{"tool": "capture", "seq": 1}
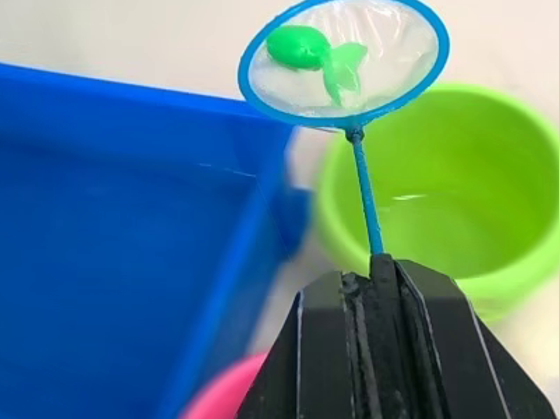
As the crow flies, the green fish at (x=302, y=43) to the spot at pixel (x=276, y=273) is 12 cm.
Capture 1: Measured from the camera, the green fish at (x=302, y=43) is 21 cm away.
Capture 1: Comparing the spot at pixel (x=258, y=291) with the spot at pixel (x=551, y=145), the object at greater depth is the spot at pixel (x=258, y=291).
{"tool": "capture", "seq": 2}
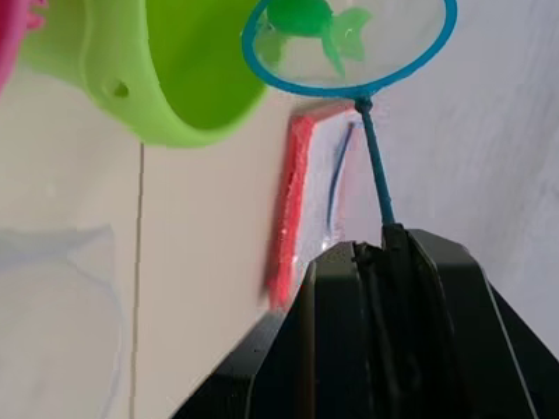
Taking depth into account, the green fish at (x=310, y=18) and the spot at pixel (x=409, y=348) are 15 cm apart.
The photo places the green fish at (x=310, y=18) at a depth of 19 cm.
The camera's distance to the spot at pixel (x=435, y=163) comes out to 71 cm.
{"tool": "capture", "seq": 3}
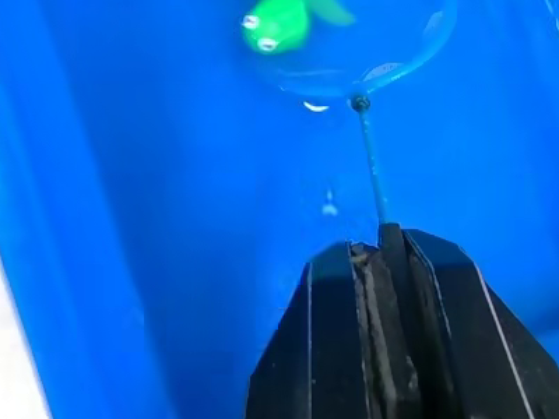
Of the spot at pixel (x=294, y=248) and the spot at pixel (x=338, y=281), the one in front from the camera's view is the spot at pixel (x=338, y=281).
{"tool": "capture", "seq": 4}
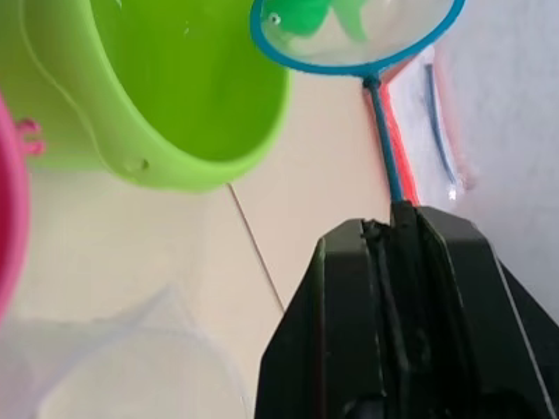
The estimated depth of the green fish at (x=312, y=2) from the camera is 20 cm.
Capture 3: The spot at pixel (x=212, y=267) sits 16 cm from the camera.
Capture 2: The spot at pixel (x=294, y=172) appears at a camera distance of 52 cm.
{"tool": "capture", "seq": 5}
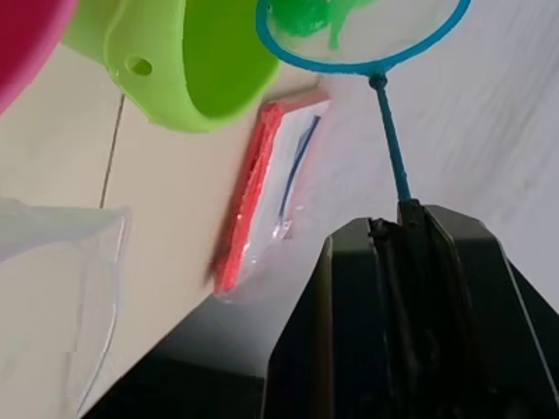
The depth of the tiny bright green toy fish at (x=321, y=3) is 19 cm.
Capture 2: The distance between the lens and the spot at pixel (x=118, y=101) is 18 cm.
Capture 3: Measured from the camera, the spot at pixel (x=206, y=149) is 17 cm away.
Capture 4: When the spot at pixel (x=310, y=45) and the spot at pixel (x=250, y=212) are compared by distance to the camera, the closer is the spot at pixel (x=310, y=45).
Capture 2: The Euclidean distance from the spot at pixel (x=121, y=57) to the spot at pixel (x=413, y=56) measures 9 cm.
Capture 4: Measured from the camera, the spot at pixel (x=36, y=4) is 15 cm away.
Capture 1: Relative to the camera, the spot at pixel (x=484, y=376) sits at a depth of 6 cm.
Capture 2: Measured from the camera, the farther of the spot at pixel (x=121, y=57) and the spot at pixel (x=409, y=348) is the spot at pixel (x=121, y=57).
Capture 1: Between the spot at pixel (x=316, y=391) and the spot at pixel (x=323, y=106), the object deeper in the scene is the spot at pixel (x=323, y=106).
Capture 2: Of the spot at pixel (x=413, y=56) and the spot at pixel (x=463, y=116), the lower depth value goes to the spot at pixel (x=413, y=56).
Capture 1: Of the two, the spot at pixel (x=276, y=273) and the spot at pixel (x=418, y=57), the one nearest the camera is the spot at pixel (x=418, y=57).
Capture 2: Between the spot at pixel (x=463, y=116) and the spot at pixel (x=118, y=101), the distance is 58 cm.
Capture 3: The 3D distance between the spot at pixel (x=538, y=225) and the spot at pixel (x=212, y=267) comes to 12 cm.
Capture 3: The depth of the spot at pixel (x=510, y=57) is 20 cm.
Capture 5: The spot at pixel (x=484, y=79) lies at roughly 65 cm from the camera.
